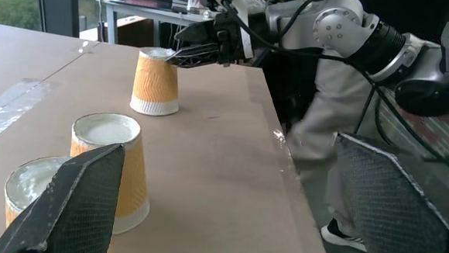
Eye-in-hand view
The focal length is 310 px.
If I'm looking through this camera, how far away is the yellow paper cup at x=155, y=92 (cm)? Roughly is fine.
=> Depth: 43 centimetres.
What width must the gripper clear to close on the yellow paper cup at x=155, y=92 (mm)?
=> That'd be about 61 millimetres.
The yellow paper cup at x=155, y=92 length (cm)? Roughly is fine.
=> Probably 10 centimetres.
